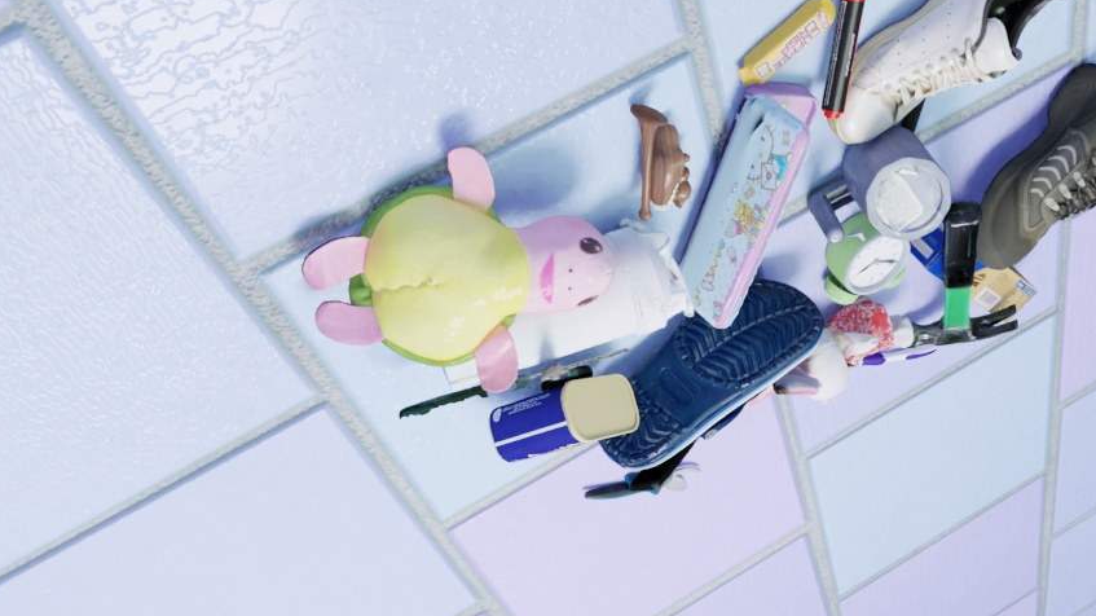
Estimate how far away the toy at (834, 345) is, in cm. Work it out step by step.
Edges: (766, 392), (887, 311)
Physical size ~ 15.6 cm
Size in pixels = sqrt((887 - 766)**2 + (392 - 311)**2) = 146 px
Focal length ~ 1190 px
Distance from the camera = focal length * physical size / size in pixels = 1190 * 15.6 / 146 = 127.2 cm
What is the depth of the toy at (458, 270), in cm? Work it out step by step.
Edges: (488, 163), (321, 334)
Physical size ~ 18.6 cm
Size in pixels = sqrt((488 - 321)**2 + (334 - 163)**2) = 239 px
Distance from the camera = focal length * physical size / size in pixels = 1190 * 18.6 / 239 = 92.6 cm
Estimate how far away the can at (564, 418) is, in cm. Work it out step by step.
Edges: (491, 433), (636, 398)
Physical size ~ 13.8 cm
Size in pixels = sqrt((636 - 491)**2 + (433 - 398)**2) = 149 px
Distance from the camera = focal length * physical size / size in pixels = 1190 * 13.8 / 149 = 110.2 cm
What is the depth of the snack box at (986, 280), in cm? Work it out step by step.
Edges: (935, 229), (1020, 310)
Physical size ~ 13.0 cm
Size in pixels = sqrt((1020 - 935)**2 + (310 - 229)**2) = 117 px
Distance from the camera = focal length * physical size / size in pixels = 1190 * 13.0 / 117 = 132.2 cm
